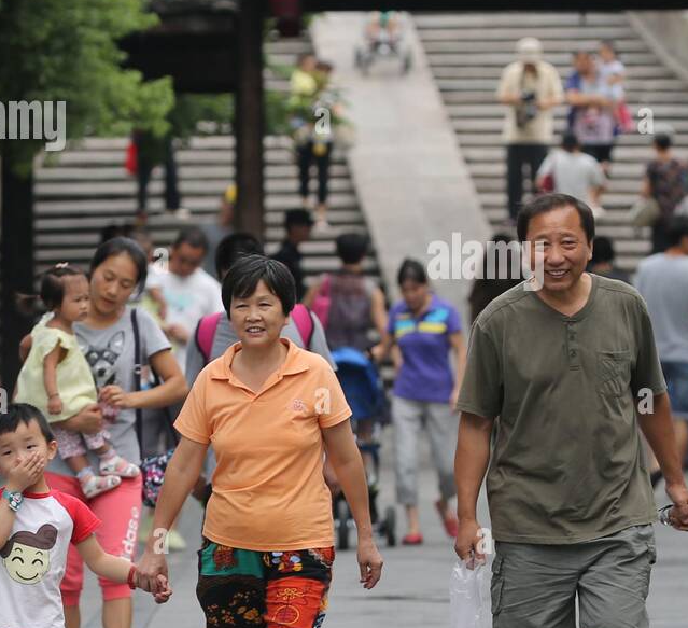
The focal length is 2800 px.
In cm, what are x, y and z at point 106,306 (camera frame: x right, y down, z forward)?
(-94, -3, 1111)

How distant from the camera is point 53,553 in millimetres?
8430

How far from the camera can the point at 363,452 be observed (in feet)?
53.3

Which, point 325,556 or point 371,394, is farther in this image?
point 371,394

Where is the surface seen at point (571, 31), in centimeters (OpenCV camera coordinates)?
(317, -394, 3892)

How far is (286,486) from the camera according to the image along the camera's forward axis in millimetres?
8363

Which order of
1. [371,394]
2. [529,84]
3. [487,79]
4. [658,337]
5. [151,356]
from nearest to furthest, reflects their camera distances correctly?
[151,356], [371,394], [658,337], [529,84], [487,79]

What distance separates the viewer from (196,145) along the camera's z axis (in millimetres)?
35388

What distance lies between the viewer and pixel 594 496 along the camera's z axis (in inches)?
318

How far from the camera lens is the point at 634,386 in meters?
8.27

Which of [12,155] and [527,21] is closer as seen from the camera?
[12,155]

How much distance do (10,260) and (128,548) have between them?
1321cm

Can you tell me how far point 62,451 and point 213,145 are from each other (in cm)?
2479

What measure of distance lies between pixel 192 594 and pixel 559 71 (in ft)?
74.5

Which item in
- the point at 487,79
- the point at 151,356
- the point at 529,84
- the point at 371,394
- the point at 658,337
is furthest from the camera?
the point at 487,79

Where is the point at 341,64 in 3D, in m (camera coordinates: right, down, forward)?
(-0.03, -3.52, 39.46)

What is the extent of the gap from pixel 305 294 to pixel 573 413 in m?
14.6

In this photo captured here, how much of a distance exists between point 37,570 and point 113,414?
104 inches

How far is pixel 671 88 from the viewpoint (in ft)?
119

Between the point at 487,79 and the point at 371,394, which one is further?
the point at 487,79

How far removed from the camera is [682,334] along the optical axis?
19.2 meters

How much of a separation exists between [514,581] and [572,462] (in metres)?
0.38

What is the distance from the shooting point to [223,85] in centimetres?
2535
